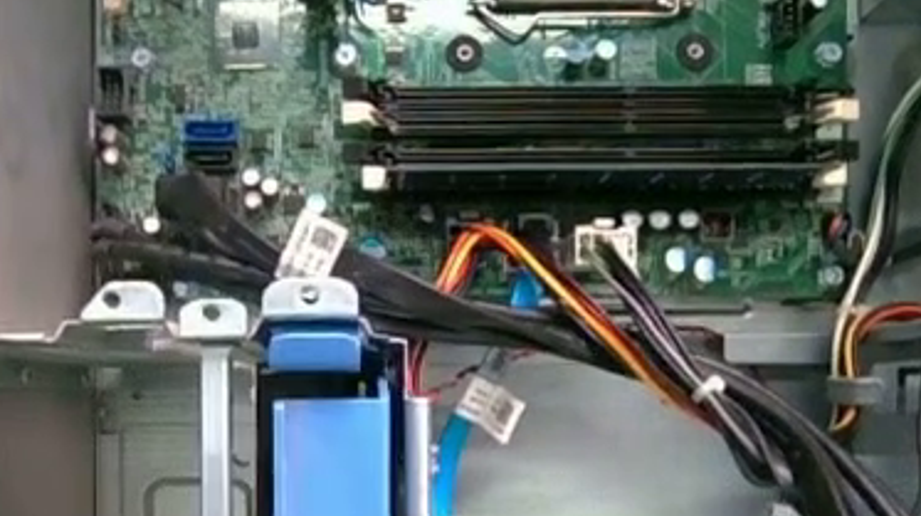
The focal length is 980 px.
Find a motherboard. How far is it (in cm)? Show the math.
Pixel: (554, 23)
Endpoints: (100, 51), (848, 51)
Size in pixels = 848 − 100 = 748 px
Real size ≈ 24.4 cm
Distance from the camera = focal length × real size / size in pixels = 980 × 24.4 / 748 = 32.0 cm
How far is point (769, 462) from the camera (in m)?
0.256
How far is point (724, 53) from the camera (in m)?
0.316
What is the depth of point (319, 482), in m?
0.178
